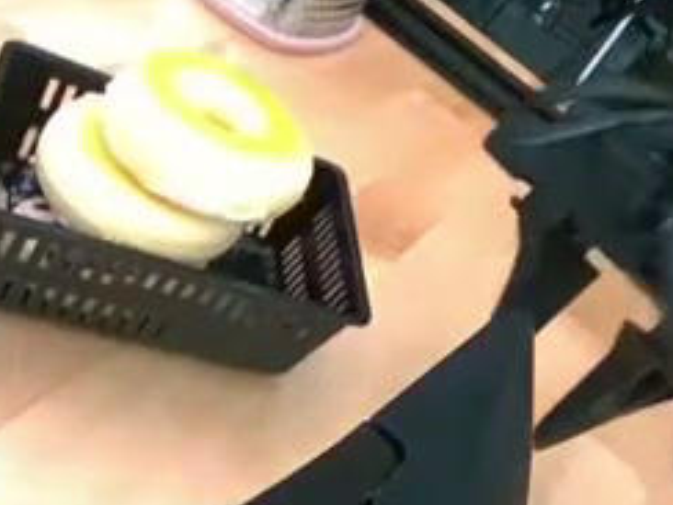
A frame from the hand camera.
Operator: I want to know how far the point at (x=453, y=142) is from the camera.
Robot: approximately 69.4 centimeters
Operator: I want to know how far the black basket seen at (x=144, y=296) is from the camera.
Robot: approximately 36.1 centimeters
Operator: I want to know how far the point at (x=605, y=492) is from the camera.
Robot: approximately 46.2 centimeters
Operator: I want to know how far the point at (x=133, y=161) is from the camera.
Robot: approximately 34.6 centimeters
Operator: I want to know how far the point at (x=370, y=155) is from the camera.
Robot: approximately 60.8 centimeters
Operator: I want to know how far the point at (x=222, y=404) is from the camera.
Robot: approximately 38.5 centimeters
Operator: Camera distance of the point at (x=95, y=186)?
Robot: approximately 35.0 centimeters
